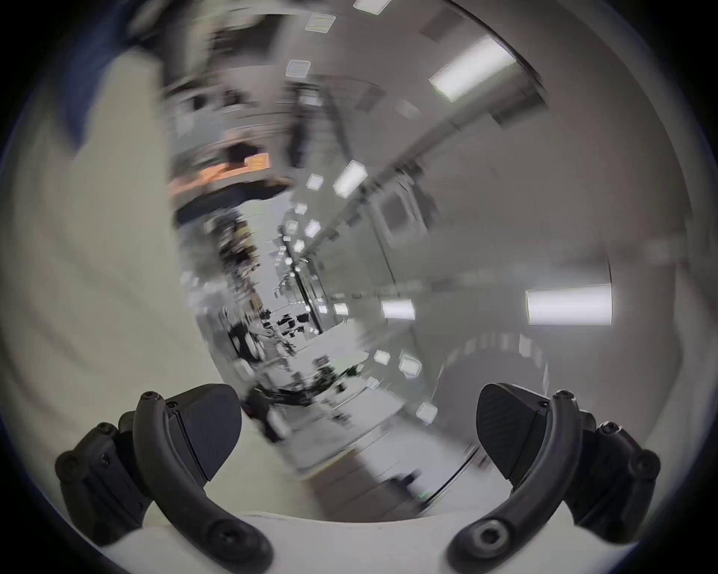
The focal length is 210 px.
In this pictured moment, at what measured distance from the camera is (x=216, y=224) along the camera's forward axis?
213.41 inches

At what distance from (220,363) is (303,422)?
178.3 centimetres

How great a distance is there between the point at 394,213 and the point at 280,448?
4170 millimetres

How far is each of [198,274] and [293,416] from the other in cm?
305.1

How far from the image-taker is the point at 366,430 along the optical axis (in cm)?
235.5

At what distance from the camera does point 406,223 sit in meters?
3.427

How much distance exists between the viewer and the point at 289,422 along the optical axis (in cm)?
322.2

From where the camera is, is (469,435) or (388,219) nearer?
(469,435)

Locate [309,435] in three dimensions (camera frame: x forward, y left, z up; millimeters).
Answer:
(2672, 753, -2244)

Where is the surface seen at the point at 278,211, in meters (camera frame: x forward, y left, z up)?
(7.050, 2.921, 2.745)

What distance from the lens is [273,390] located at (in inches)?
90.95

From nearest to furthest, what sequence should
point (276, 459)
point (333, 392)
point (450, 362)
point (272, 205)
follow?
point (276, 459) → point (450, 362) → point (333, 392) → point (272, 205)

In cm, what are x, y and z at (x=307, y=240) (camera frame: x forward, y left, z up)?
(776.9, 191.8, 176.2)

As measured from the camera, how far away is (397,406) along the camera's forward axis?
2.595m

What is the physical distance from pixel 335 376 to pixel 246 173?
6960 millimetres

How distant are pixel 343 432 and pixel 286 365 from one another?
5.509 ft

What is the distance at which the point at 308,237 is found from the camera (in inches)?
305.72

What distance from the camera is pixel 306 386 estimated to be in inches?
97.25

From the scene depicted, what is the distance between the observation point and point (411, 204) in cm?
320.6

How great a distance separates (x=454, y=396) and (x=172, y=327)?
1604 mm

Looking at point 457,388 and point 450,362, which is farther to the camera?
point 450,362

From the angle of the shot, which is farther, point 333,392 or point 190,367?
point 333,392

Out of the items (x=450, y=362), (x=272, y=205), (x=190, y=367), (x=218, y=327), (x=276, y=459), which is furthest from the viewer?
(x=272, y=205)
